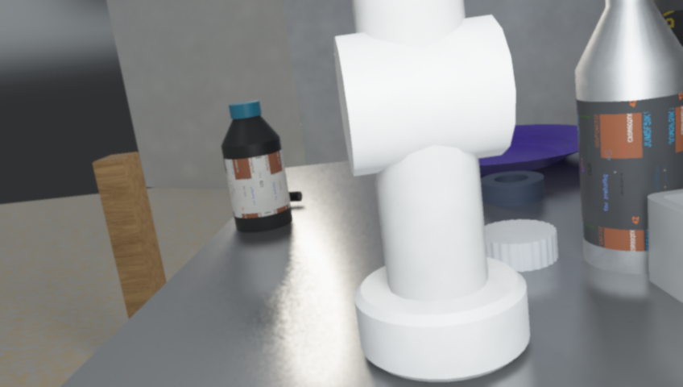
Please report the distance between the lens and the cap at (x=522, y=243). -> 16.0 inches.
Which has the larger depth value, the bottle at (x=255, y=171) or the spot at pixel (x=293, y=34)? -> The spot at pixel (x=293, y=34).
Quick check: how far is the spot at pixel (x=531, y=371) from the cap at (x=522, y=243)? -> 5.0 inches.
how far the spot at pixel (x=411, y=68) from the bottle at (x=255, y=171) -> 12.9 inches.
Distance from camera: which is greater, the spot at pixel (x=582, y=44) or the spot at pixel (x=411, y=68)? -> The spot at pixel (x=582, y=44).
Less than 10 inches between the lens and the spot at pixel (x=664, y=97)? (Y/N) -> N.
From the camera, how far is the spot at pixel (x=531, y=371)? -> 11.6 inches.
